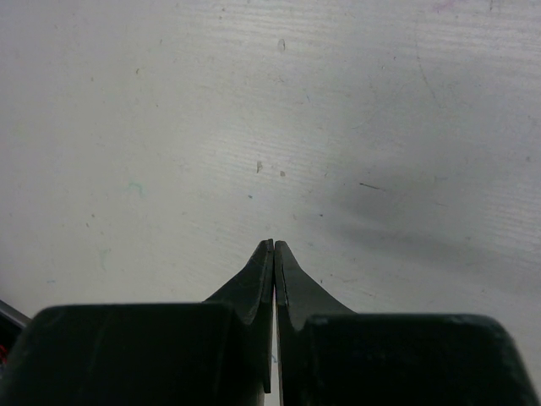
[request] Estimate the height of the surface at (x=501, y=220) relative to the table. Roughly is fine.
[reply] 0 inches
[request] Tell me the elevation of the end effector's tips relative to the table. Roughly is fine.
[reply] 2 inches
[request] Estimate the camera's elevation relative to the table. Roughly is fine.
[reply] 7 inches
